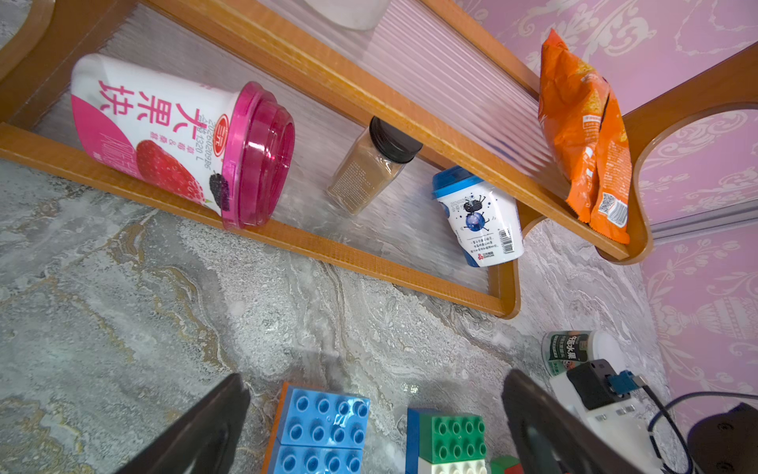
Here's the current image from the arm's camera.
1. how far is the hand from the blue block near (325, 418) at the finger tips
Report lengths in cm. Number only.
13.1
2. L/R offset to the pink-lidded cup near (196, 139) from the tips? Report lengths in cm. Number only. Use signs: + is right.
-10.8
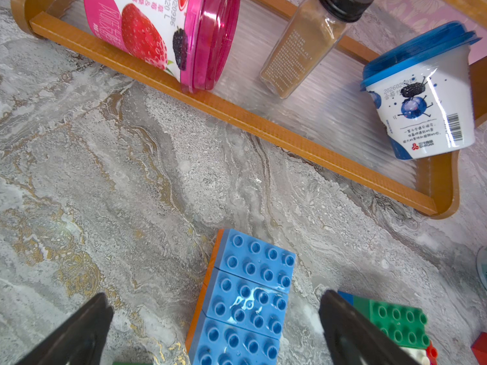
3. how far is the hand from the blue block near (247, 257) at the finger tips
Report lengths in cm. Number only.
8.6
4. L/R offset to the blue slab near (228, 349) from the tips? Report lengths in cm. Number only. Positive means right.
0.9
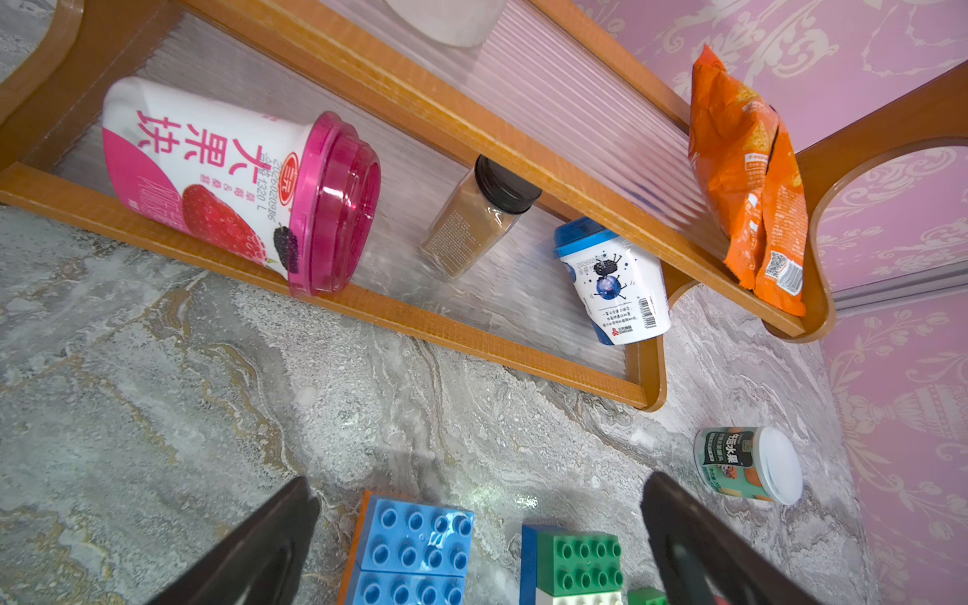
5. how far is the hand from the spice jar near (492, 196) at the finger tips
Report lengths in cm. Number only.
15.0
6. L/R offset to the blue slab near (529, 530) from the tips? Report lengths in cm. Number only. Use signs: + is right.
3.8
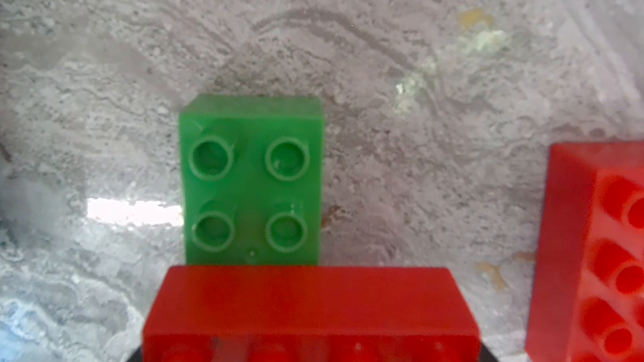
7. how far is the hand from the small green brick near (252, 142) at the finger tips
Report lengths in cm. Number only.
4.8
